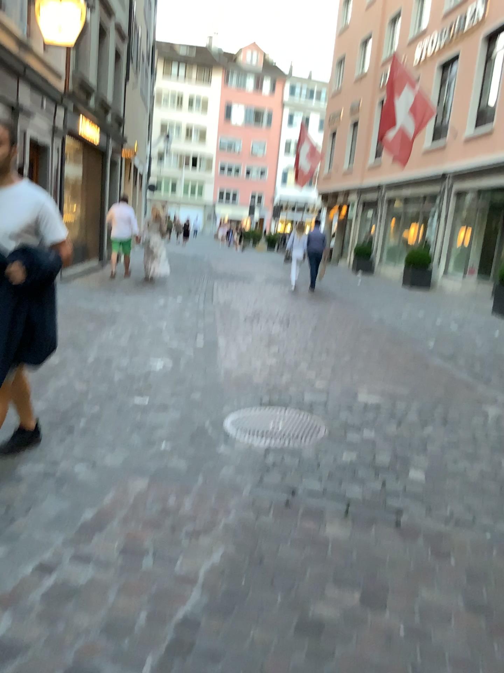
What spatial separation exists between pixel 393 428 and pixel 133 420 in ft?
5.44

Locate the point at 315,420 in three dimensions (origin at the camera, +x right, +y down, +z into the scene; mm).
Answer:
(413, 590, 3598)

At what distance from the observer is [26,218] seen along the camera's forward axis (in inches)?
101

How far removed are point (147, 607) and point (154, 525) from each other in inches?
20.7

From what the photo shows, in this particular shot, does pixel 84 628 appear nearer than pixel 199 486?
Yes

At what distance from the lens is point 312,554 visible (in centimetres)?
234

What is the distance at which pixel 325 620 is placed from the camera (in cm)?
197

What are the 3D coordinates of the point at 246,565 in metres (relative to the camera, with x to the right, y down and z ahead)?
(-0.02, 0.94, 2.22)

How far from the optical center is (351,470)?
2.97 metres

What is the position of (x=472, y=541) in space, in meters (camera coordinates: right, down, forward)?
(0.95, 0.91, 2.39)

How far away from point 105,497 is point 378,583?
51.0 inches

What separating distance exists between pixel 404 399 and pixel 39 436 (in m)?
2.56

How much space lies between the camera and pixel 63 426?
329 centimetres

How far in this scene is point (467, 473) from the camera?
3.00 m

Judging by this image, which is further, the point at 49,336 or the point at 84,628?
the point at 49,336

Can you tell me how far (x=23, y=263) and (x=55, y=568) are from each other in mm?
1316

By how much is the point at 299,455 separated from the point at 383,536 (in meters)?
0.75

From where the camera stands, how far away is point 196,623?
1907 mm

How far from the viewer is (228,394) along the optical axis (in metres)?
4.12

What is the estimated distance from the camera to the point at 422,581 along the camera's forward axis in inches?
87.4
